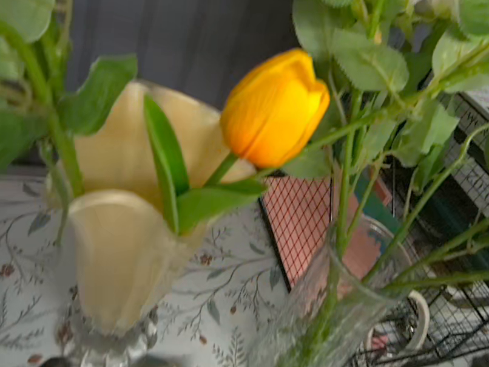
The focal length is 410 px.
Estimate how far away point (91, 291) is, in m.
0.306
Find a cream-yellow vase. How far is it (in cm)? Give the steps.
Position in the image: (121, 249)
Edge pixels: (67, 217), (199, 247)
Size in pixels = √((199 − 67)² + (247 − 217)²) = 135 px
Real size ≈ 7.7 cm
Depth = focal length × real size ÷ size in pixels = 410 × 7.7 ÷ 135 = 23.4 cm
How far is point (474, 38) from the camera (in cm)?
22.1
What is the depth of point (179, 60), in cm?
49.8
